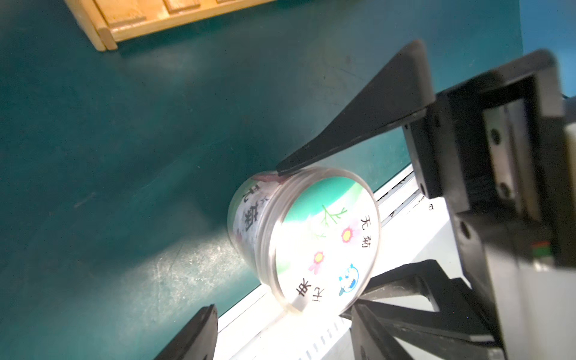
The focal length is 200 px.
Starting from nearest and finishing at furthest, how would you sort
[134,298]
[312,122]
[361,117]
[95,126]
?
[361,117] < [95,126] < [134,298] < [312,122]

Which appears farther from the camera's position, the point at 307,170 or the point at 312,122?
the point at 312,122

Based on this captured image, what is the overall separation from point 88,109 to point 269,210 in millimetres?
123

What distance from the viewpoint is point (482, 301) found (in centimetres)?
10.5

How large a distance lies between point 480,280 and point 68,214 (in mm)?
231

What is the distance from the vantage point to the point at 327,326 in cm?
23.8

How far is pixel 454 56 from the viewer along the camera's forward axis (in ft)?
0.960

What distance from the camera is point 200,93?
147 mm

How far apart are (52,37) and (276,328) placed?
25.7 cm

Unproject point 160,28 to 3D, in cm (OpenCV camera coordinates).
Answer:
(-7.6, -9.6, 12.5)

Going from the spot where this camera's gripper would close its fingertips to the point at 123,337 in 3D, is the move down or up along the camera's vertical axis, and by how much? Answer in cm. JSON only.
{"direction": "down", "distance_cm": 4.4}

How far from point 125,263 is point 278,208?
0.380ft

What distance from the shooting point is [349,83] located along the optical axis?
0.688 ft

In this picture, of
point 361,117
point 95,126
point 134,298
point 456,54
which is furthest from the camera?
point 456,54

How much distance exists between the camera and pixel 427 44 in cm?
26.2

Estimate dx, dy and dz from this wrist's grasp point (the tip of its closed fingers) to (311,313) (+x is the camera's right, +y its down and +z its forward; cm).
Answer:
(1.6, 1.3, 2.1)

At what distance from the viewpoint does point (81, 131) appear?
0.395 feet

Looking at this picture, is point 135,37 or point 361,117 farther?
point 135,37

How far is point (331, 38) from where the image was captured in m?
0.192

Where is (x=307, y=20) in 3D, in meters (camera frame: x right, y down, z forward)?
(0.021, -0.145, 0.179)

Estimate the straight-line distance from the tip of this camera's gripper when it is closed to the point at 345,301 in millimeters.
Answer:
51

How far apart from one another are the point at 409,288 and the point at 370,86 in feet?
0.467

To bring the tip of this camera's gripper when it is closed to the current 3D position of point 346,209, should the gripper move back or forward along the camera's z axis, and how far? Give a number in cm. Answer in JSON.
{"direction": "forward", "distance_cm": 2.2}

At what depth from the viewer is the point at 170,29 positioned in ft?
0.440

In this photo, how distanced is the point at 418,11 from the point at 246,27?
0.228 m

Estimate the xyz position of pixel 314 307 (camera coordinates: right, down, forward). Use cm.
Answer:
(1.8, 6.1, 11.7)
